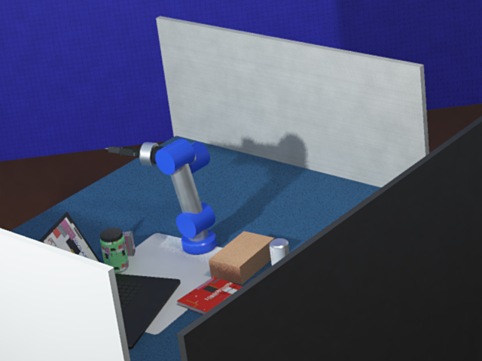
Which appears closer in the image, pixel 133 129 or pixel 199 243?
pixel 199 243

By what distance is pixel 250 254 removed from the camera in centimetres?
403.3

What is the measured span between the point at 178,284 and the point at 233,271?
6.45 inches

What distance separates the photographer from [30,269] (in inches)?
138.03

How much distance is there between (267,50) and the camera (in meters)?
4.519

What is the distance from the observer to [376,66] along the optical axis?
4252 mm

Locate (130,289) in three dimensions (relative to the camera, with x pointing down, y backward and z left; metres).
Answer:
(0.309, -4.029, 0.313)

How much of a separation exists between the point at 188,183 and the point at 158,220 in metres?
0.325

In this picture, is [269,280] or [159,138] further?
[159,138]

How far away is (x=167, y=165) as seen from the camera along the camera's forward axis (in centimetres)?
410.7

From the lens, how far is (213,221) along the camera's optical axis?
4.196m

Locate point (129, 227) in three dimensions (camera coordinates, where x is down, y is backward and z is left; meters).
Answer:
(0.146, -4.400, 0.347)

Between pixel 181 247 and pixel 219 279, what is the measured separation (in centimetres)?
26.1

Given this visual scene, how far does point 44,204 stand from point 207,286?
2.303 meters

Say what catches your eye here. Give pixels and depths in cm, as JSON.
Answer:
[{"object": "jar", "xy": [114, 249], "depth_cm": 410.6}]

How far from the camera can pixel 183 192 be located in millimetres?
4137

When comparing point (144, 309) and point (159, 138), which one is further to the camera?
point (159, 138)

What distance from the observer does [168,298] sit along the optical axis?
397.2 cm
